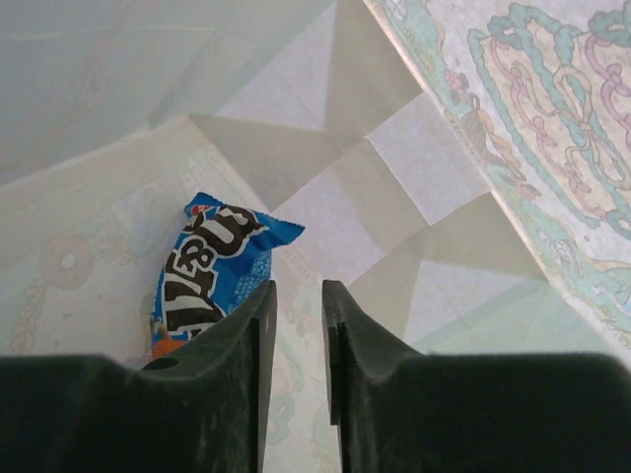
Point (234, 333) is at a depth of 9 centimeters.
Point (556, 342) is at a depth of 45 centimeters.
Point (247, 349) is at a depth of 9 centimeters.
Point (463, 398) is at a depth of 3 centimeters.
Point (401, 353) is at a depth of 8 centimeters.
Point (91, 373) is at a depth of 3 centimeters.
